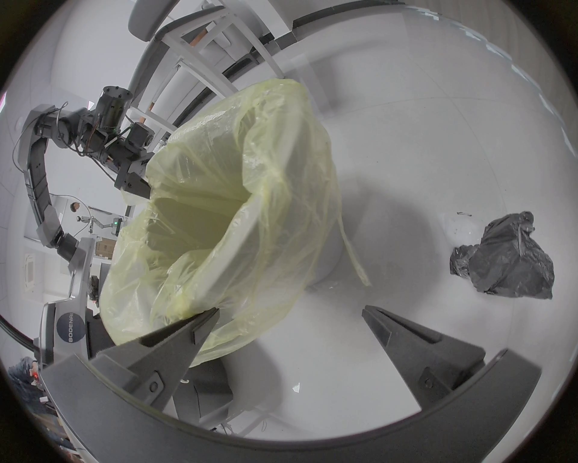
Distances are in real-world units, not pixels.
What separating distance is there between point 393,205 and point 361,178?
8.1 centimetres

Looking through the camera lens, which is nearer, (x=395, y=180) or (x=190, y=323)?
(x=190, y=323)

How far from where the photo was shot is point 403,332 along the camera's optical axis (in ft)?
0.169

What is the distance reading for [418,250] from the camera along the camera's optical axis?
20.6 cm

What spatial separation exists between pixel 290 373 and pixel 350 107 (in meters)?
0.655

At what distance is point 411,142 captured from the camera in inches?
9.32

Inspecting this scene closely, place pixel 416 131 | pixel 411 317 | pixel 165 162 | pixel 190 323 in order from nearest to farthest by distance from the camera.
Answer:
1. pixel 190 323
2. pixel 165 162
3. pixel 411 317
4. pixel 416 131

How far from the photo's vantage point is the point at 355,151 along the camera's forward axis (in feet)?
0.977

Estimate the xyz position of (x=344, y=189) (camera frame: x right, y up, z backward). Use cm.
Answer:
(11.4, 8.6, -29.5)

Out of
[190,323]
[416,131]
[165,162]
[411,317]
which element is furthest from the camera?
[416,131]

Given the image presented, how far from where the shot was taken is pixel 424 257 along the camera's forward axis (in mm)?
199

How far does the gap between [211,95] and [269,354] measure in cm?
193.6

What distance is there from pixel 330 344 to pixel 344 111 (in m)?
0.537

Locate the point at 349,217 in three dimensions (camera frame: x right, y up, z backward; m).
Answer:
(0.115, 0.028, -0.280)

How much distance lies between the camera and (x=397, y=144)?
0.827 feet

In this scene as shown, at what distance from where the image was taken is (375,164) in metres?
0.270

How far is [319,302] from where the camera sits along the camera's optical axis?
27.5cm

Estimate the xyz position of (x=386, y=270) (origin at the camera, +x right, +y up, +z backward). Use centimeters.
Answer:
(16.4, -6.3, -22.8)

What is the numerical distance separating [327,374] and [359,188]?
14.40 inches

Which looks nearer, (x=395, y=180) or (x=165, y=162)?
(x=165, y=162)

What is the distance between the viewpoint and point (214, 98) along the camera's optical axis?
1.013 metres

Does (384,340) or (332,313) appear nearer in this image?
(384,340)

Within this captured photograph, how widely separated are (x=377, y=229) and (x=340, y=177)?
134 millimetres
